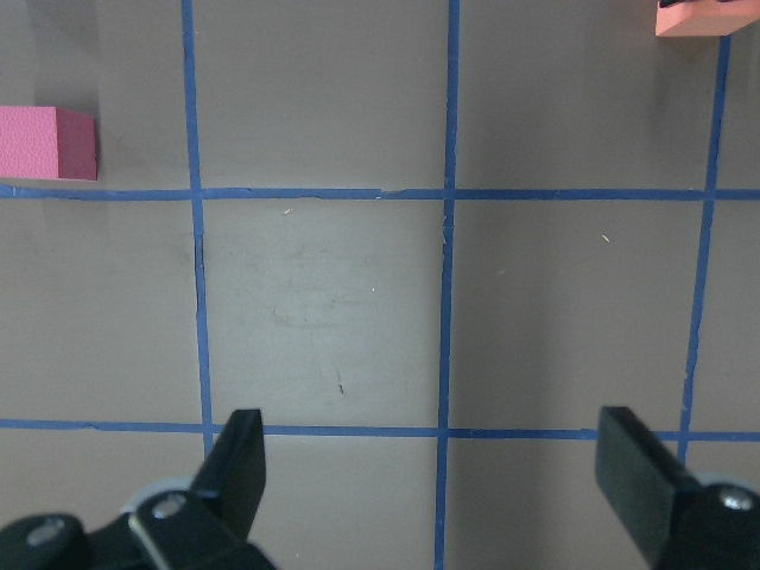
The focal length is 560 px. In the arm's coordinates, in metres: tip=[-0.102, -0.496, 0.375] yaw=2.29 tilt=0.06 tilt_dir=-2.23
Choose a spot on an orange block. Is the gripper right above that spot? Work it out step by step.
Orange block: pixel (679, 23)
Spot straight below the gripper: (415, 265)
Error right in the picture ≈ 0.218 m
Error up in the picture ≈ 0.202 m
Picture right, in the arm's axes = (cos(yaw), sin(yaw)) = (cos(2.29), sin(2.29)) = (-0.659, 0.752)
Picture up, in the arm's axes = (-sin(yaw), cos(yaw)) = (-0.752, -0.659)
Move = error right × picture right + error up × picture up = 0.218 × (-0.659, 0.752) + 0.202 × (-0.752, -0.659) = (-0.296, 0.031) m
Target = tip + move = (-0.102, -0.496) + (-0.296, 0.031) = (-0.398, -0.465) m
Length of the move = √((-0.296)² + 0.031²) = 0.298 m
Lined up (within 0.02 m)? 0.298 ≥ 0.02, so no
